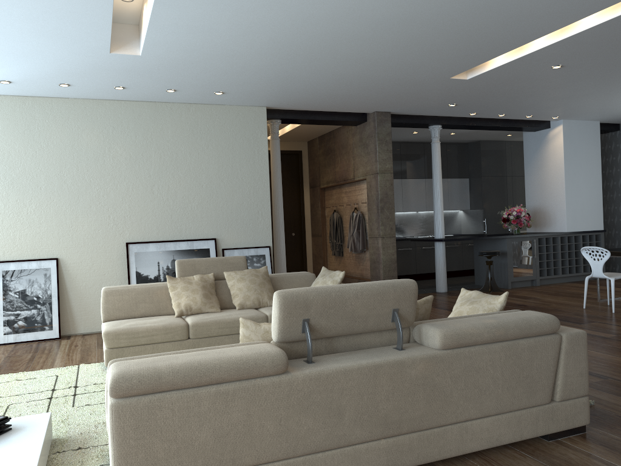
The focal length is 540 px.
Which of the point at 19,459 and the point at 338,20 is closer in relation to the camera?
the point at 19,459

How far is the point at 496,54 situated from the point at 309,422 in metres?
4.78

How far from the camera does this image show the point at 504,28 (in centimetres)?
497

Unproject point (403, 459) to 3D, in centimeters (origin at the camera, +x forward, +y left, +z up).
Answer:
(261, -45, -109)

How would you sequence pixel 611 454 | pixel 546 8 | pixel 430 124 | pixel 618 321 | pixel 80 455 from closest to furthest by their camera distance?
1. pixel 611 454
2. pixel 80 455
3. pixel 546 8
4. pixel 618 321
5. pixel 430 124

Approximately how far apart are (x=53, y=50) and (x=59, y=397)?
124 inches

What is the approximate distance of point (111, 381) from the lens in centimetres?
214

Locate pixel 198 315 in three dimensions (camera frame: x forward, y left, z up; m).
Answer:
(5.49, 1.15, -0.84)

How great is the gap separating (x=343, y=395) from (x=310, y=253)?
8649mm

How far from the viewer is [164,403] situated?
2.20m

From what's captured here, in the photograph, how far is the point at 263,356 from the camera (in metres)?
2.37

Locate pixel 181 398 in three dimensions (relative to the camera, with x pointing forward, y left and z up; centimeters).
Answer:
(222, 53, -68)

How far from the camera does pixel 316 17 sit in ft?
14.9

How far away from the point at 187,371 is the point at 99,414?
1869 mm

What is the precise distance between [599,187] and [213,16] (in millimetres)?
8559

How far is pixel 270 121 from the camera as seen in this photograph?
8.22 m

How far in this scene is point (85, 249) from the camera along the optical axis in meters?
6.85

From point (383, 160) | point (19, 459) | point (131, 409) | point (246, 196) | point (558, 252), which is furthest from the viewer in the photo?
point (558, 252)

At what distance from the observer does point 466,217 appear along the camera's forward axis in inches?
492

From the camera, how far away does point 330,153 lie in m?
10.1

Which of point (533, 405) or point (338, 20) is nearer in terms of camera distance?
point (533, 405)

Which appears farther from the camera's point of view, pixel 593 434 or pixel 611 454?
pixel 593 434

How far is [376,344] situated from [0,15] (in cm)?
384
